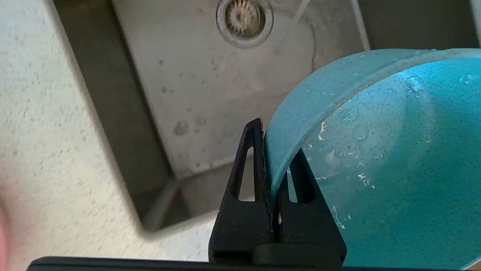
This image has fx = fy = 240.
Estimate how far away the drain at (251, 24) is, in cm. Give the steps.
Real size ≈ 11.8 cm
Edge pixels: (217, 24), (272, 24)
Size in pixels = 272 - 217 = 55 px
Distance = focal length * real size / size in pixels = 240 * 11.8 / 55 = 51.5 cm
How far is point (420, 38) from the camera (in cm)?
42.2
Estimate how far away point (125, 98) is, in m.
0.396
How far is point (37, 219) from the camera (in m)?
0.278
